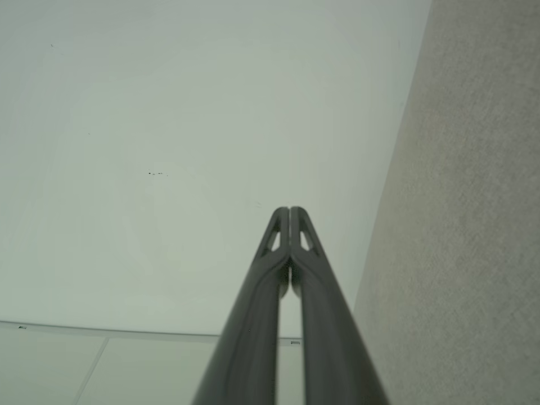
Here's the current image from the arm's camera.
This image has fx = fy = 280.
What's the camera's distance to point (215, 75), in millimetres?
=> About 532 mm.
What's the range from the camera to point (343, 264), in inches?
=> About 31 in.
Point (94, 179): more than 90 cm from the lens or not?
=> No.
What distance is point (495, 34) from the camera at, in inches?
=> About 7 in.
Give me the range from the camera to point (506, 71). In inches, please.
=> About 6 in.
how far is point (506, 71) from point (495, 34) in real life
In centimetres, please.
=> About 3 cm.
